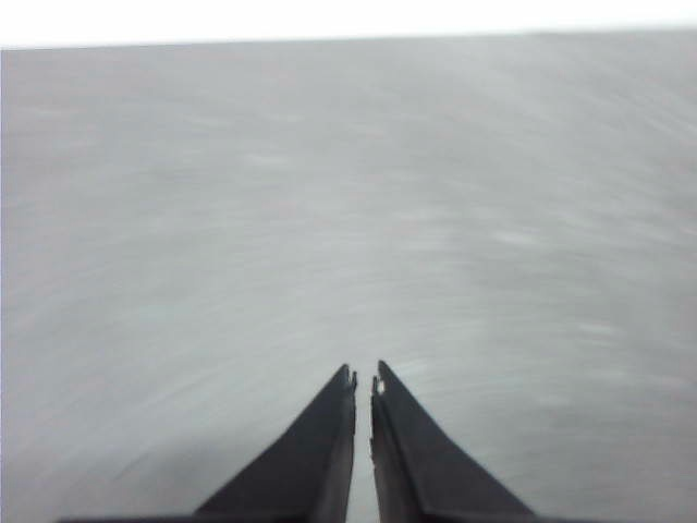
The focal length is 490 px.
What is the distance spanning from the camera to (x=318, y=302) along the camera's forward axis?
0.323 metres

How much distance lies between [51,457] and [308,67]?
0.476m

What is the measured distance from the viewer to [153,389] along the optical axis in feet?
0.897

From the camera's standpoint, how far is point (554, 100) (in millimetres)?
541

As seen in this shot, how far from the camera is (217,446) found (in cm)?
25.2

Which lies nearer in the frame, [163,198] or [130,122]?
[163,198]

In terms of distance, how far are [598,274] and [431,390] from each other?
0.523 ft

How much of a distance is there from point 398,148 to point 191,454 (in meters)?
0.316

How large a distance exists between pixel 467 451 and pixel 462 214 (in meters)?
0.197

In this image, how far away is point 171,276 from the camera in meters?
0.335

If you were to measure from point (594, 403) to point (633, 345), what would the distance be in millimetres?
55

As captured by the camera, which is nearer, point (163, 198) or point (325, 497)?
point (325, 497)

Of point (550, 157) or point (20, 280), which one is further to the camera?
point (550, 157)

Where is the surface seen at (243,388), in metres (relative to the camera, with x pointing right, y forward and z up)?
(-0.066, 0.276, -0.071)

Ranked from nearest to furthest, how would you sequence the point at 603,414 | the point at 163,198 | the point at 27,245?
the point at 603,414
the point at 27,245
the point at 163,198

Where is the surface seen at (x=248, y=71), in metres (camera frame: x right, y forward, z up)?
(-0.130, 0.568, 0.217)

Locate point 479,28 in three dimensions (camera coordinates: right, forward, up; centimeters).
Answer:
(15.7, 66.6, 31.1)

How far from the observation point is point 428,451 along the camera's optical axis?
0.274 feet

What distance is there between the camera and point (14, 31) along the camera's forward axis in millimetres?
572

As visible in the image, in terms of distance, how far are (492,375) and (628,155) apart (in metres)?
0.298

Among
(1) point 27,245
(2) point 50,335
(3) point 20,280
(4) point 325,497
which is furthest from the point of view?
(1) point 27,245

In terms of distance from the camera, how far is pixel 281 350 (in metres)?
0.295

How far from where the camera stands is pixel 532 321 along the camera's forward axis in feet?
1.043
